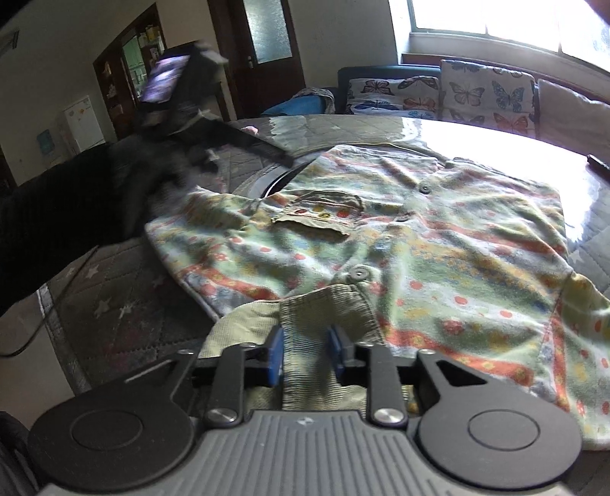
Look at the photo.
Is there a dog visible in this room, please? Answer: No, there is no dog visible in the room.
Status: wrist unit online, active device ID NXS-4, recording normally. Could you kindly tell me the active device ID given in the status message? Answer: The active device ID is NXS-4.
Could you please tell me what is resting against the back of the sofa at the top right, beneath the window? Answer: Cushions, some with butterfly prints
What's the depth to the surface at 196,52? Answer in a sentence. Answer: I'd say 0.166 metres.
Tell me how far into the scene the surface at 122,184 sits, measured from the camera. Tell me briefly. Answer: About 0.197 metres.
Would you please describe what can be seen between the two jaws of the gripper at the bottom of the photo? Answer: Pale green ribbed fabric can be seen between the gripper's jaws.
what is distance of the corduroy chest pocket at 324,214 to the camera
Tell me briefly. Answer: 0.286 metres.
